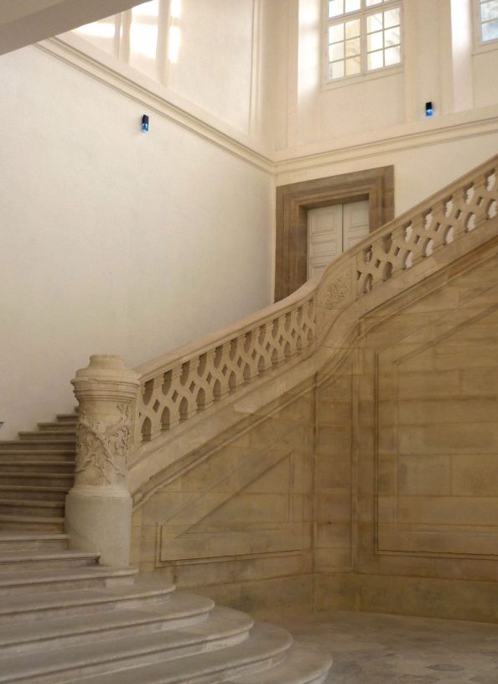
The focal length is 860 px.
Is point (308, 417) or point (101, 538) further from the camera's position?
point (308, 417)

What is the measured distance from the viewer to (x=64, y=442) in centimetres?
887

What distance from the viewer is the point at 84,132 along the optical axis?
1100 centimetres

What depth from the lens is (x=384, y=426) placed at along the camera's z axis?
31.1 ft

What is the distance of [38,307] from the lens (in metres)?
10.1

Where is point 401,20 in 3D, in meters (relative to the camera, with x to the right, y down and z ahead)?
(2.55, -5.40, 14.23)

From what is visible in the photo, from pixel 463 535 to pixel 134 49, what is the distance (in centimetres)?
795

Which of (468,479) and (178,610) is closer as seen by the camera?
(178,610)

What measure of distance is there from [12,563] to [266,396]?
335 cm

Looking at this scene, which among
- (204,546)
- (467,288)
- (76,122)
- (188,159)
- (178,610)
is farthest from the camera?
(188,159)

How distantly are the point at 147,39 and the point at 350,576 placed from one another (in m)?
8.01

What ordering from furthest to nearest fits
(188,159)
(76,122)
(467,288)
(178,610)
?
(188,159) → (76,122) → (467,288) → (178,610)

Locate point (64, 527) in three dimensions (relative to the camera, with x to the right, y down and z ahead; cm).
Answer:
(-146, 147, 691)

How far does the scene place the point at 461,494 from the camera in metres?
8.91

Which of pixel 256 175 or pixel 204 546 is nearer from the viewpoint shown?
pixel 204 546

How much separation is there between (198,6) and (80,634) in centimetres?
1093

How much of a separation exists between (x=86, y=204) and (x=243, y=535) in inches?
191

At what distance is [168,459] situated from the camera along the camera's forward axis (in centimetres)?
744

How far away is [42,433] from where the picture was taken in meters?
9.46

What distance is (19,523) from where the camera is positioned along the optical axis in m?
7.11

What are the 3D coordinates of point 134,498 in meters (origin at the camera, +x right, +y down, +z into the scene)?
(-0.94, 1.29, 7.17)

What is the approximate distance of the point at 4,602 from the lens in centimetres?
538

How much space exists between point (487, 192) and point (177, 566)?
16.7ft
